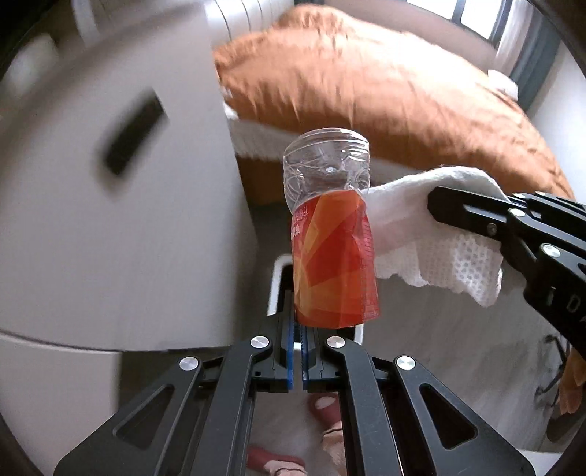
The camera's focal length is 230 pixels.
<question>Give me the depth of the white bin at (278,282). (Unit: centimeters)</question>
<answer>roughly 48.8 centimetres</answer>
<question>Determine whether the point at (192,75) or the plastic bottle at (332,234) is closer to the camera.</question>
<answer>the plastic bottle at (332,234)</answer>
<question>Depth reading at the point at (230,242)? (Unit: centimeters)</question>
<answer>roughly 42.7 centimetres</answer>
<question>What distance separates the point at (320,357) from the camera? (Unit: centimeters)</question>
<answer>roughly 7.2 centimetres</answer>
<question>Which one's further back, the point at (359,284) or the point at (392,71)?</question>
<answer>the point at (392,71)</answer>
